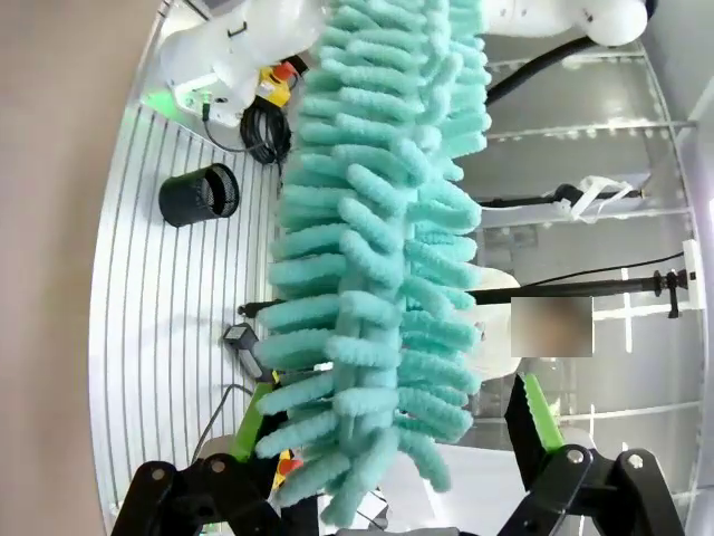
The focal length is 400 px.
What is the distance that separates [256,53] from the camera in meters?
0.514

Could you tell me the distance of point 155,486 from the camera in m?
0.084

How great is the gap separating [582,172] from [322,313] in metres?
2.484

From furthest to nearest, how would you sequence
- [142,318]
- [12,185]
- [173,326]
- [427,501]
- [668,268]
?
[668,268]
[427,501]
[173,326]
[142,318]
[12,185]

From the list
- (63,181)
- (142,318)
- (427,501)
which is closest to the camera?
(63,181)

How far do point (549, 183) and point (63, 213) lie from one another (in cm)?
242.7

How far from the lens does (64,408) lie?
27.0cm

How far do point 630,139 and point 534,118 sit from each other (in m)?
0.636

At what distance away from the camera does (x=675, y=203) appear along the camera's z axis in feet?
6.230

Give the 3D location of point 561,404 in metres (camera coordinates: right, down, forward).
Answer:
(1.216, 0.776, 2.105)

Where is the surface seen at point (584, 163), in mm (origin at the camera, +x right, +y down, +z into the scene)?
(1364, -664, 2104)

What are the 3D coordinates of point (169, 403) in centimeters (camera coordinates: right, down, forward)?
(-28.4, 19.6, 54.4)

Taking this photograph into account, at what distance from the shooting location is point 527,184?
2260mm

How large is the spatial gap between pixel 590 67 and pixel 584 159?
66.9 cm

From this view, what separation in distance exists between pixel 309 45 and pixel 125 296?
444 millimetres

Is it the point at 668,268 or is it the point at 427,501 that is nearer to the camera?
the point at 427,501

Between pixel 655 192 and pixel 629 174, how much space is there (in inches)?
8.49

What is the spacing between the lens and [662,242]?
1.968m

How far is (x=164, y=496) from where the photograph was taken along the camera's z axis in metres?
0.082

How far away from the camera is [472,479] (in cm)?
60.4

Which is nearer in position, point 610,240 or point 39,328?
point 39,328

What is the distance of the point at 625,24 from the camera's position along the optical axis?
14.02 inches

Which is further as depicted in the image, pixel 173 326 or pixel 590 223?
pixel 590 223
